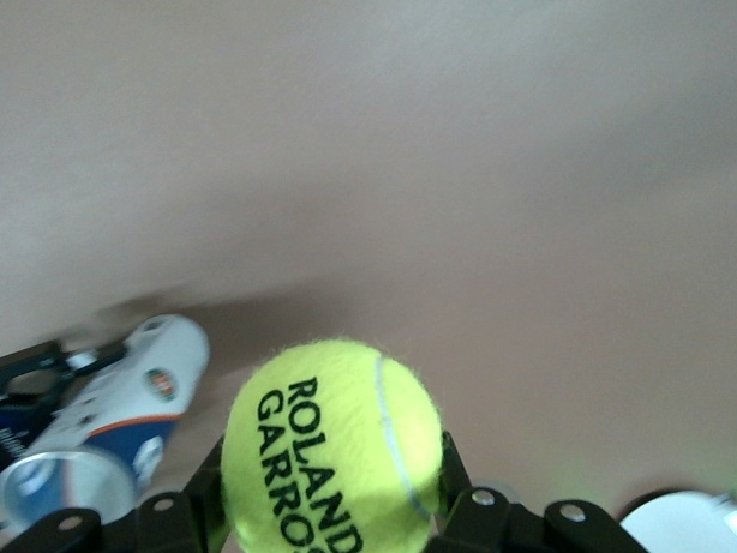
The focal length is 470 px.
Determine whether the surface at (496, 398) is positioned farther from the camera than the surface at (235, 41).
yes
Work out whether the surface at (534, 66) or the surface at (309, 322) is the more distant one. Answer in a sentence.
Of the surface at (534, 66) and the surface at (309, 322), the more distant from the viewpoint is the surface at (309, 322).
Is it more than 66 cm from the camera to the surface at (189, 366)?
no
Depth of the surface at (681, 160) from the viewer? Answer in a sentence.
Along the camera's viewing axis, the surface at (681, 160) is 43.1 cm out.
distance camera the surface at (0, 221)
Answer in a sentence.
The surface at (0, 221) appears at a camera distance of 41.1 cm.
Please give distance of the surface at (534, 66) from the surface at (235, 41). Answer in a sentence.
Between the surface at (534, 66) and the surface at (235, 41), the distance is 25.1 cm.
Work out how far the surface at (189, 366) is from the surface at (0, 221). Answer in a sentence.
A straight line from the surface at (189, 366) to the surface at (0, 221) would be 21.6 cm long.
